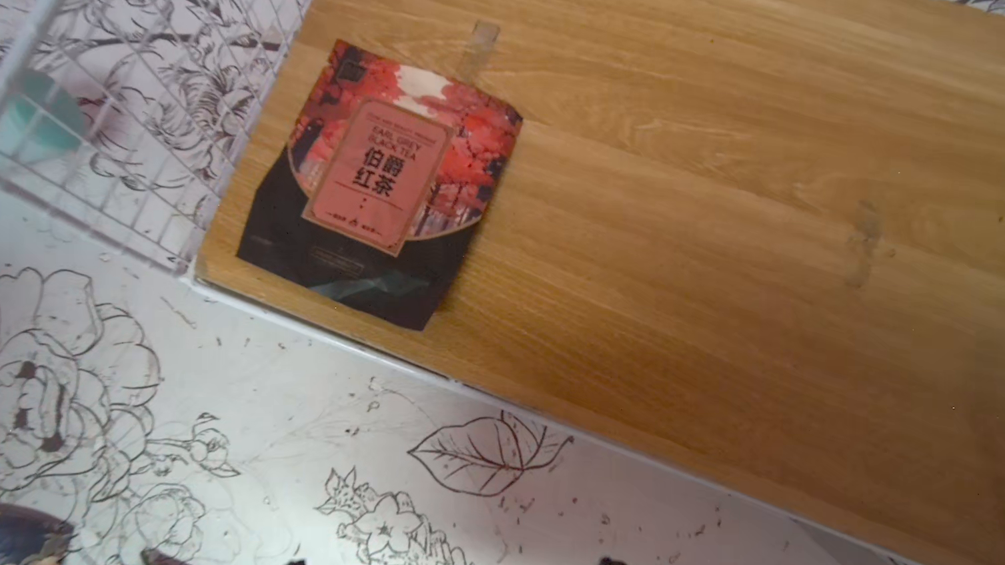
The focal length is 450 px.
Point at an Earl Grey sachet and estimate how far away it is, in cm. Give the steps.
Position in the image: (375, 178)
Edges: (328, 296), (429, 71)
Size in the image = sqrt((429 - 328)^2 + (296 - 71)^2) = 247 px
Physical size: about 8.9 cm
Distance = focal length * physical size / size in the image = 450 * 8.9 / 247 = 16.2 cm
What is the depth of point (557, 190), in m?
0.16
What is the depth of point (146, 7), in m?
0.20
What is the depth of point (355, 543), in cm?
15.9
